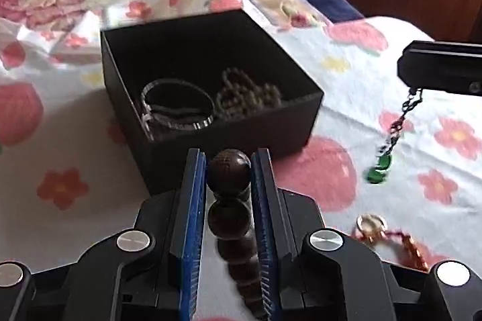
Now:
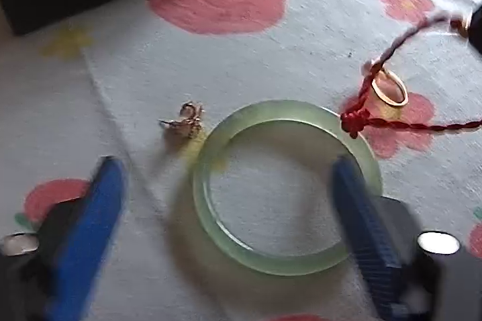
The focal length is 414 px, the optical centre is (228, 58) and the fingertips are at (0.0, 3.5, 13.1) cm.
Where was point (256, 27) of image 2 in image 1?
[337, 207]
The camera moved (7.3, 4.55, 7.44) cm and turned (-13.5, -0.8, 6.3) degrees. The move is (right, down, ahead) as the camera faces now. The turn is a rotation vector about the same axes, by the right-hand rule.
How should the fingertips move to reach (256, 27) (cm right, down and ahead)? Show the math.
Same point in image 1: (337, 207)
Lens distortion: too large to triangulate
Estimated depth ≈ 20.8 cm
Right of the camera = (x − centre x) × depth ÷ focal length = (256 − 228) × 20.8 ÷ 414 = 1.4 cm
Down from the camera = (y − centre y) × depth ÷ focal length = (27 − 58) × 20.8 ÷ 414 = -1.6 cm
Offset = (right, down, depth) − fingertips = (1.4, -1.6, 20.8) − (0.0, 3.5, 13.1) = (1.4, -5.1, 7.7) cm
Is that point where the fingertips would close? no
